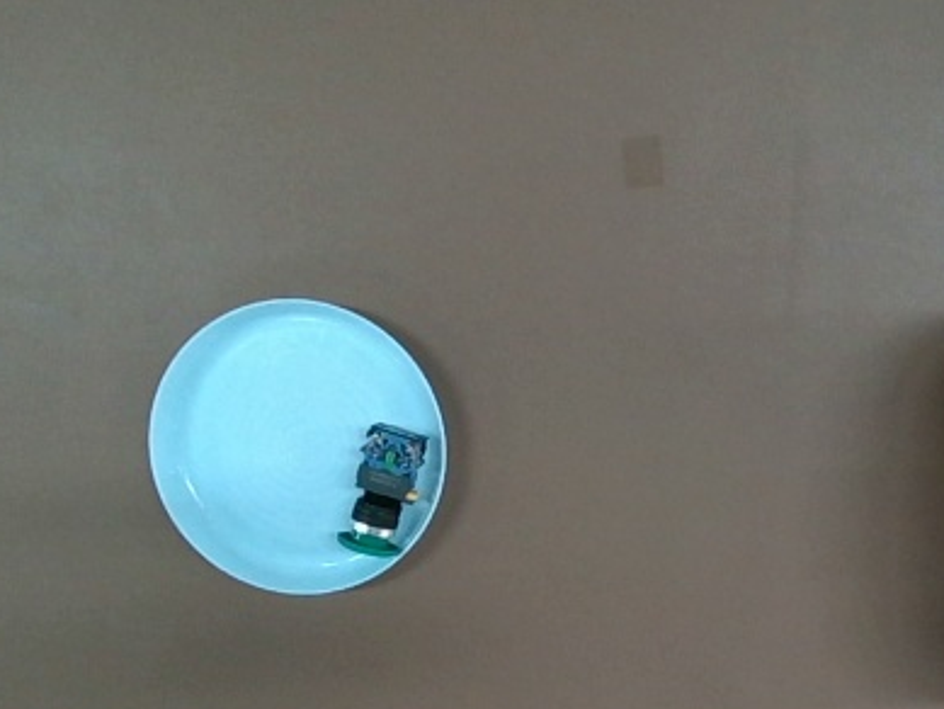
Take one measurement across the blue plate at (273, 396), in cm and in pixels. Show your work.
Actual span ≈ 18.2 cm
Edges: (196, 548), (399, 346)
Span in the image = √((399 − 196)² + (548 − 346)²) = 286 px
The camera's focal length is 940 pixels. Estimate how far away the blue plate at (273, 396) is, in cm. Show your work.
Distance from the camera = focal length × actual span ÷ span in the image = 940 × 18.2 ÷ 286 = 59.8 cm
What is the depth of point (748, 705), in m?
0.622
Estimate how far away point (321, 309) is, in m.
0.573
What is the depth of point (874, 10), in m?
0.558
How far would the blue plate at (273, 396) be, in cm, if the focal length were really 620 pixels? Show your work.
Distance from the camera = focal length × actual span ÷ span in the image = 620 × 18.2 ÷ 286 = 39.5 cm
